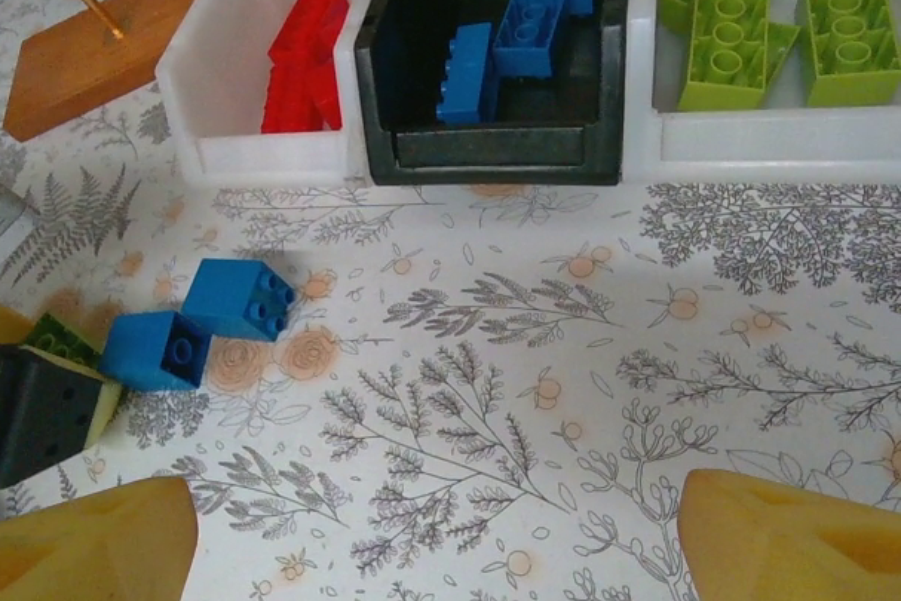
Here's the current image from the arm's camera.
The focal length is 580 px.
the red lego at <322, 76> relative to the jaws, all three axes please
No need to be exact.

left: 6 cm, up: 4 cm and forward: 29 cm

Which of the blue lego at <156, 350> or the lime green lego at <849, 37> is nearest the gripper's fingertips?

the blue lego

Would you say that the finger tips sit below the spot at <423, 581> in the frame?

no

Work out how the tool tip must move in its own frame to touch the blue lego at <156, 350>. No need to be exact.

left: 13 cm, down: 8 cm and forward: 17 cm

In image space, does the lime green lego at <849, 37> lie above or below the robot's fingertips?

above

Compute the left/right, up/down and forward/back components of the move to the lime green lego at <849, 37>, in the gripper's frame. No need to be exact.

right: 19 cm, up: 6 cm and forward: 21 cm

